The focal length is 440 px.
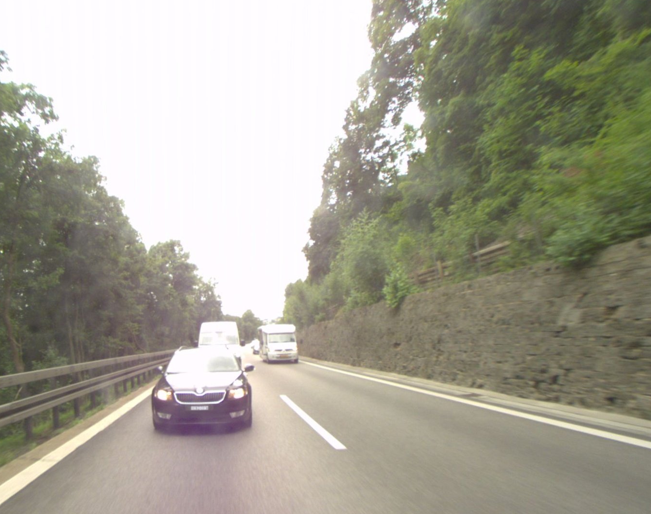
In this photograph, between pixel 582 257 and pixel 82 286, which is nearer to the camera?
pixel 582 257

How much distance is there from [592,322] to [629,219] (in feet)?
6.96

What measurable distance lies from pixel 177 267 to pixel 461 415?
4565 cm

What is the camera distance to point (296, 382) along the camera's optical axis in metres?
16.4

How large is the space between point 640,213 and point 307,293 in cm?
3117

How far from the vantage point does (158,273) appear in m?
40.1

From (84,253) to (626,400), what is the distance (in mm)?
22505

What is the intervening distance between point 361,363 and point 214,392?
51.0 ft

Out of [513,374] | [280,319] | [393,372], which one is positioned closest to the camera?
[513,374]

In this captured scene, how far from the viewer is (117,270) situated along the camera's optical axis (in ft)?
91.5

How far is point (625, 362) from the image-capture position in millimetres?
8737

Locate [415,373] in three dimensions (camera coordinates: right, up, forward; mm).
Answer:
(2935, -4029, 15879)

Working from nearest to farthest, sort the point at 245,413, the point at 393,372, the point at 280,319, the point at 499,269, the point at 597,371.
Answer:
the point at 245,413 → the point at 597,371 → the point at 499,269 → the point at 393,372 → the point at 280,319

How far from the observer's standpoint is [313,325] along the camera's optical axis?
36.6 metres

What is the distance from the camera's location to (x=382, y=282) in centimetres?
2254

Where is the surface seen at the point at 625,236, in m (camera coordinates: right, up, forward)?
(5.28, 0.21, 10.05)

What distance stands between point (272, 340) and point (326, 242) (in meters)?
27.3

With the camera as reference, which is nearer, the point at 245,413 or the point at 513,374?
the point at 245,413

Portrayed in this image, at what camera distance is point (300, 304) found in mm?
41966

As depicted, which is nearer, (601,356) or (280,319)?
(601,356)

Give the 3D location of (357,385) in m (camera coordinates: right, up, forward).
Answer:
(0.98, -4.26, 14.81)

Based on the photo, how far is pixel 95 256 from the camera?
2383cm

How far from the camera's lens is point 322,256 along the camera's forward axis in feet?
178
